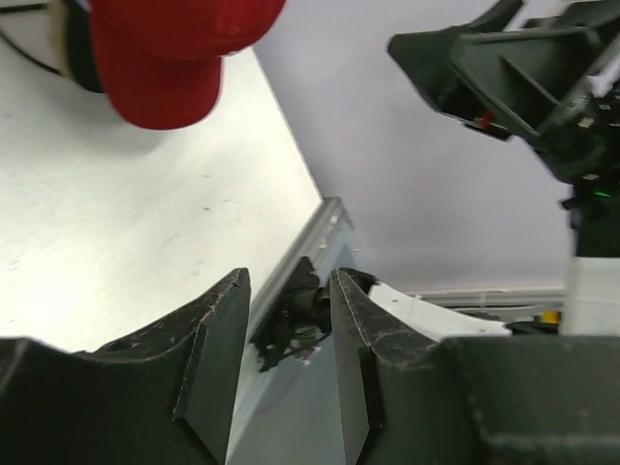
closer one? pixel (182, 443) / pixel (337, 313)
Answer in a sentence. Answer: Pixel (182, 443) is nearer.
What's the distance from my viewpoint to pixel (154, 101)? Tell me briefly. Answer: Depth: 342 mm.
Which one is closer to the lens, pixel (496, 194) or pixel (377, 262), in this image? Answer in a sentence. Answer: That would be pixel (496, 194).
